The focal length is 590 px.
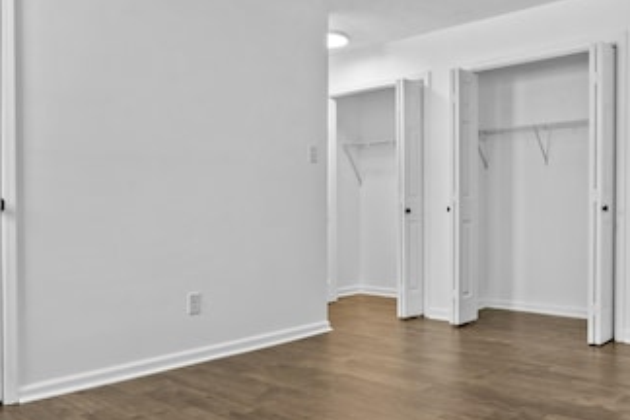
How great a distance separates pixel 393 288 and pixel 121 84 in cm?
409

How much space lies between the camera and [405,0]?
4.55 m

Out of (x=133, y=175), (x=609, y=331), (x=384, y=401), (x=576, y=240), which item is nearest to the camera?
(x=384, y=401)

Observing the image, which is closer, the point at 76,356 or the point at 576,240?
the point at 76,356

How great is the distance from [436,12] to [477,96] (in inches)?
35.0

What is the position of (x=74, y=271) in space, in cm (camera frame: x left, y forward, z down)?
(127, 321, 33)

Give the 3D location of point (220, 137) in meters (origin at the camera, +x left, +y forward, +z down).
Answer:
(0.61, 3.92, -0.48)

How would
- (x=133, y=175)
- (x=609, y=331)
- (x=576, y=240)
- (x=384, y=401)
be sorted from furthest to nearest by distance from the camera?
(x=576, y=240), (x=609, y=331), (x=133, y=175), (x=384, y=401)

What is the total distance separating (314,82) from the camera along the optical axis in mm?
4561

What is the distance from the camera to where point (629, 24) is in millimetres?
4103

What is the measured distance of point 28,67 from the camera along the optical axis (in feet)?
10.0

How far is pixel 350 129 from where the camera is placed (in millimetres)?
6911

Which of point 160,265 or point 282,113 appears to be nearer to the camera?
point 160,265

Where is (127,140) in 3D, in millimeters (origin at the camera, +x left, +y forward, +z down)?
(1061, 3438, -391)

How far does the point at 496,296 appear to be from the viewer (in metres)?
5.63

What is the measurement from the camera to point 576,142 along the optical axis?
5.10 m

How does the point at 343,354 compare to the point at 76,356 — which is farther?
the point at 343,354

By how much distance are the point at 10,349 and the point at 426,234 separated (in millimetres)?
3488

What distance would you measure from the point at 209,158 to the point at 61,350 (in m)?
1.43

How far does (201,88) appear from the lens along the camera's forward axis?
3.81m

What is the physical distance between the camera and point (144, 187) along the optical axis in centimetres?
351

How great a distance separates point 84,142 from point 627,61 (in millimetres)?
3655

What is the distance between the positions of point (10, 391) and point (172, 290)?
994 mm
